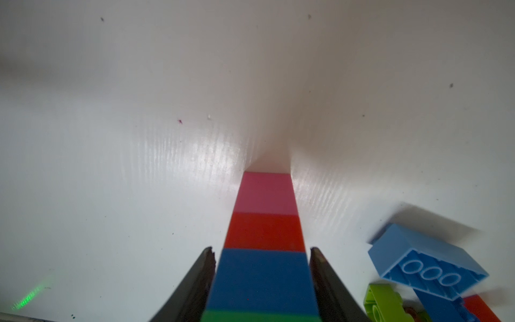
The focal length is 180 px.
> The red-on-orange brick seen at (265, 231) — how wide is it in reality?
about 16 mm
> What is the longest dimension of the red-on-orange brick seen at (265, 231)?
about 32 mm
